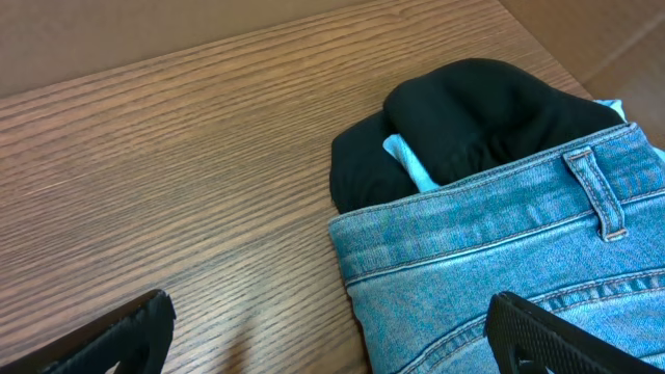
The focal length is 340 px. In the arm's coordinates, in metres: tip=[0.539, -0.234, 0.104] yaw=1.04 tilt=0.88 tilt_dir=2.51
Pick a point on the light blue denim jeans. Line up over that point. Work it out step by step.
Light blue denim jeans: at (499, 269)
Going straight down, the gripper lands at: (305, 327)
Gap right in the picture ≈ 0.098 m
Gap up in the picture ≈ 0.029 m
Picture right, in the arm's axes = (cos(yaw), sin(yaw)) = (cos(1.04), sin(1.04)) = (0.506, 0.862)
Picture up, in the arm's axes = (-sin(yaw), cos(yaw)) = (-0.862, 0.506)
Move = gap right × picture right + gap up × picture up = 0.098 × (0.506, 0.862) + 0.029 × (-0.862, 0.506) = (0.025, 0.099) m
Target = tip + move = (0.539, -0.234) + (0.025, 0.099) = (0.564, -0.135) m
Distance to move = √(0.025² + 0.099²) = 0.102 m
Lined up before the move (within 0.02 m)? 0.102 ≥ 0.02, so no
